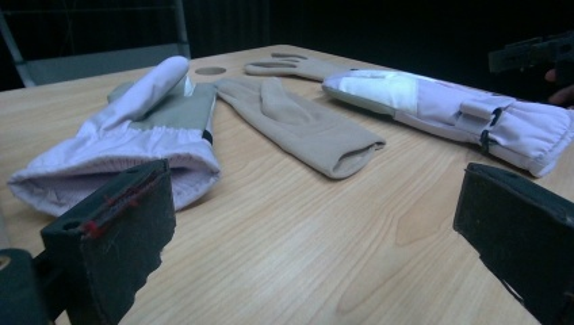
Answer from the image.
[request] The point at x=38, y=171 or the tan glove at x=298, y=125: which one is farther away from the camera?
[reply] The tan glove at x=298, y=125
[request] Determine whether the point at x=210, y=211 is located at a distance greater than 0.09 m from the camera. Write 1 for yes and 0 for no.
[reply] 1
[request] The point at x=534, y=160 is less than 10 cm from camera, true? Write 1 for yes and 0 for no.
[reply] 0
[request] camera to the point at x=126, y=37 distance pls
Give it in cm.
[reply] About 103.9 cm
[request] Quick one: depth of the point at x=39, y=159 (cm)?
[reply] About 17.8 cm
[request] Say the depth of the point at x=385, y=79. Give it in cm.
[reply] About 32.6 cm
